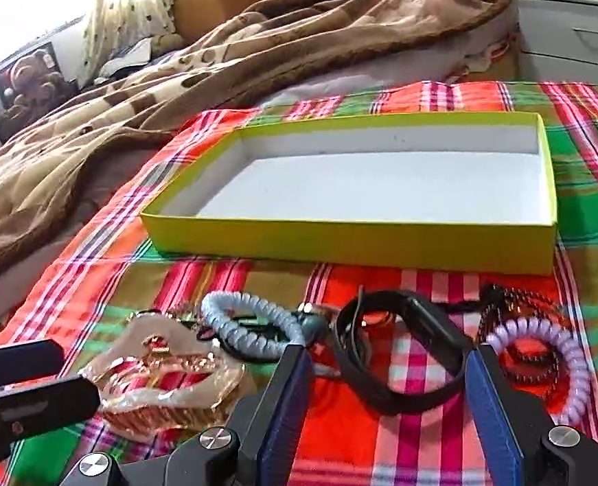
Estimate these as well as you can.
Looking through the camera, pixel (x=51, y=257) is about five hundred forty-four millimetres away.
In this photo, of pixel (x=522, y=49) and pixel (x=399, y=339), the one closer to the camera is pixel (x=399, y=339).
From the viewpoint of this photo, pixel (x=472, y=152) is three hundred ten millimetres away.
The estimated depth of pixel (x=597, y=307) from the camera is one hundred sixty-seven millimetres.
